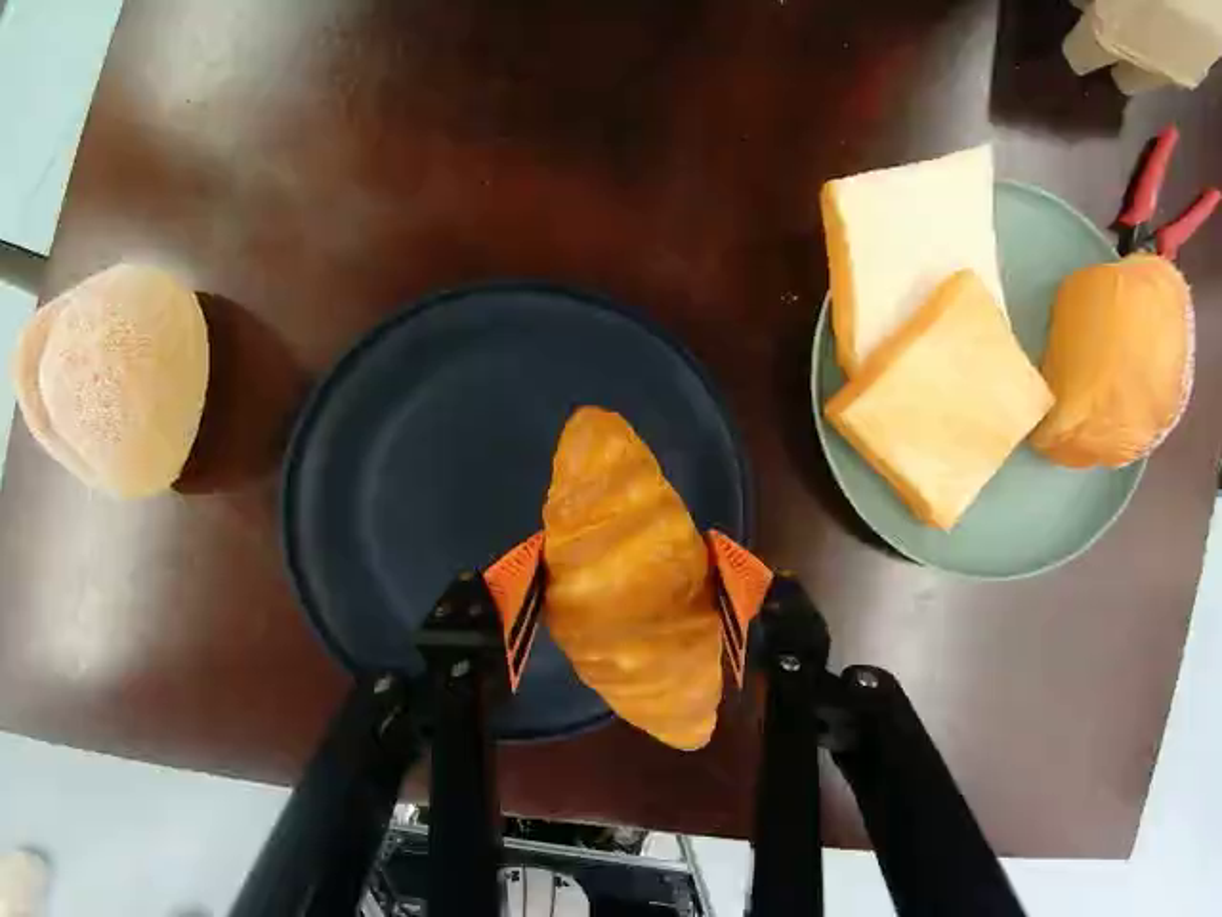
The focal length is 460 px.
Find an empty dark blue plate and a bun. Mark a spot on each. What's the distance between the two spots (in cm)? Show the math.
Empty dark blue plate: pixel (411, 480), depth ≈ 25.6 cm
Bun: pixel (1117, 365), depth ≈ 26.2 cm
Offset in the image plane ≈ 41.8 cm
Depth offset = 26.2 − 25.6 = 0.6 cm
Total distance = √(offset in the image plane² + depth offset²) = √(41.8² + 0.6²) = 41.8 cm
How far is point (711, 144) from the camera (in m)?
0.280
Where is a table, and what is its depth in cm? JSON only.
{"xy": [631, 172], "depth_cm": 27.4}
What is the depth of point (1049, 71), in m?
0.308
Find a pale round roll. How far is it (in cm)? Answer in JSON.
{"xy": [121, 379], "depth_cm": 19.6}
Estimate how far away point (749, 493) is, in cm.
27.0
